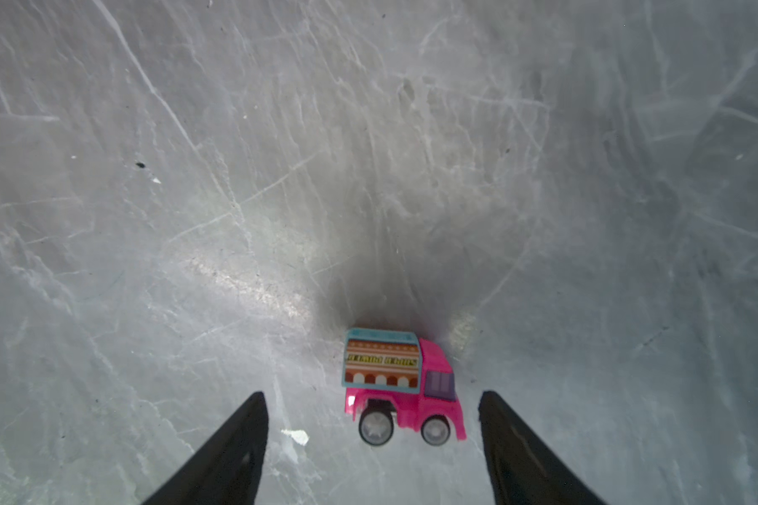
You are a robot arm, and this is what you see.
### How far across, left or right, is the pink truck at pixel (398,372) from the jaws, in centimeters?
1.1 cm right

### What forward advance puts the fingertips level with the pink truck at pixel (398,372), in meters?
around 0.012 m

